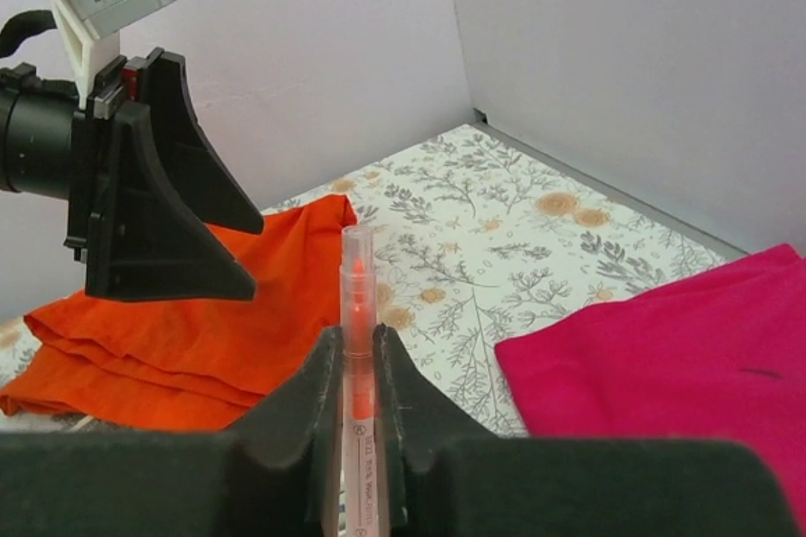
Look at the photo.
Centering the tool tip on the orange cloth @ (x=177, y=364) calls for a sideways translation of 14 centimeters to the left.
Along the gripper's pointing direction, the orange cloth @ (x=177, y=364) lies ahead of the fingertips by 13 centimeters.
